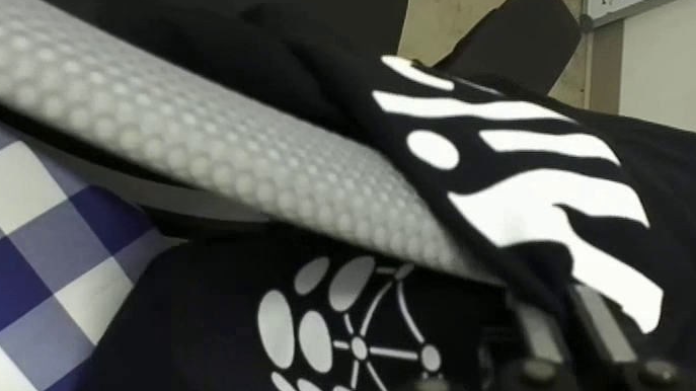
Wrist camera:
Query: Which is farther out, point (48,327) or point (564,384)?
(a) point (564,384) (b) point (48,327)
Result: b
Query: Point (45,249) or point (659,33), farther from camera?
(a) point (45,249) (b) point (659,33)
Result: b
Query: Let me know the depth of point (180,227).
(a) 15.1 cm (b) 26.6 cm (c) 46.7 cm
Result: c
